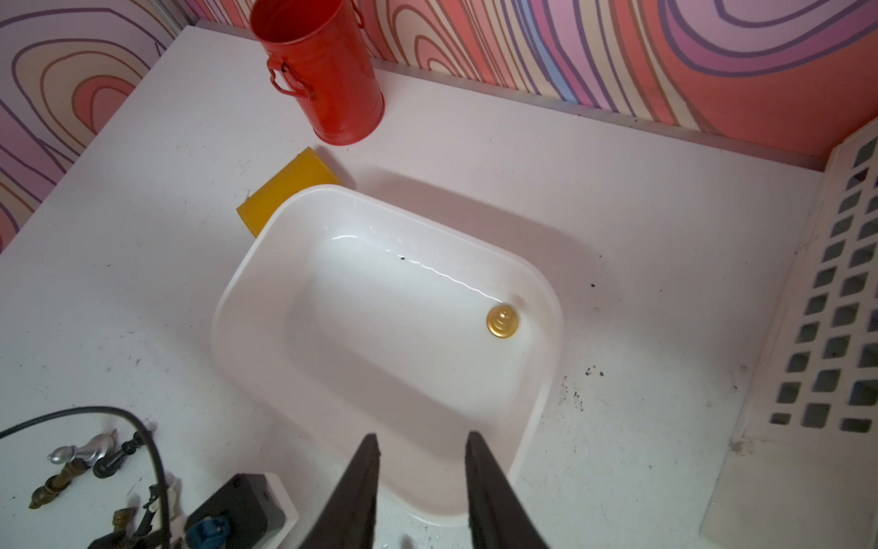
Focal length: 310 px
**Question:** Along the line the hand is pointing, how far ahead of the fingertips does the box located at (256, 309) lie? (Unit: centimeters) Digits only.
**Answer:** 17.7

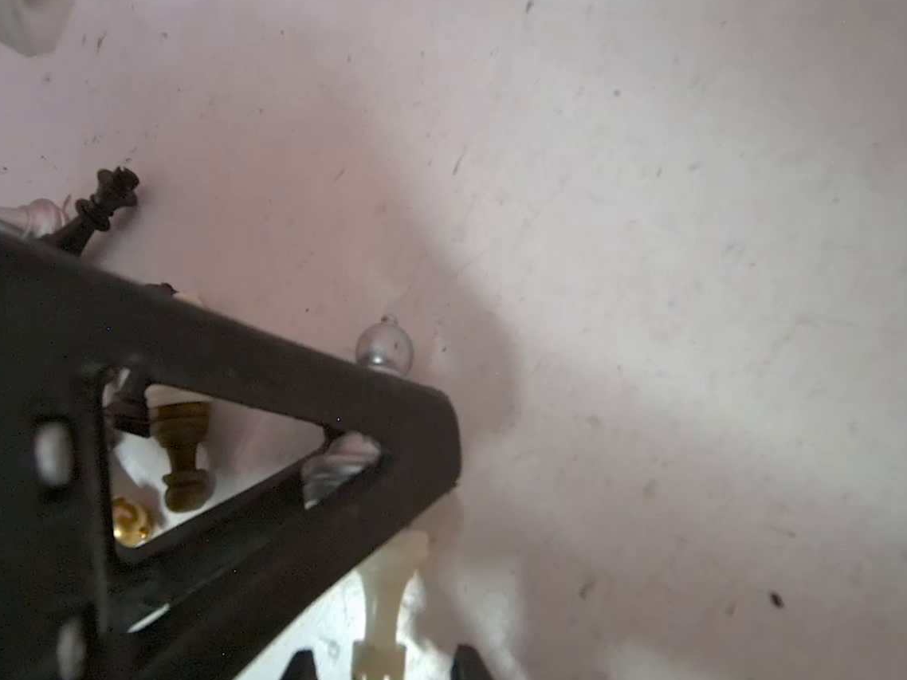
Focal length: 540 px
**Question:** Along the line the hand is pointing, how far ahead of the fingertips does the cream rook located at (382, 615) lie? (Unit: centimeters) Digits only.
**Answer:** 1.4

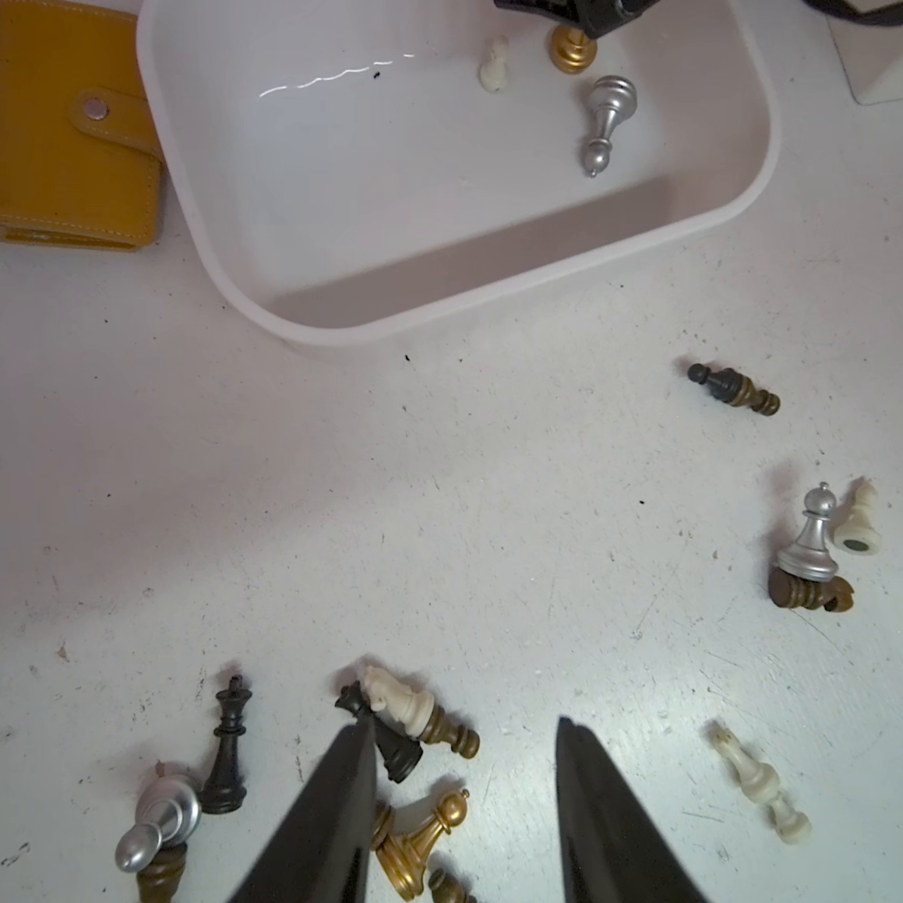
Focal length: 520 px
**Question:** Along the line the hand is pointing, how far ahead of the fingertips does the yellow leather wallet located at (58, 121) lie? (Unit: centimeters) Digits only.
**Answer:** 20.9

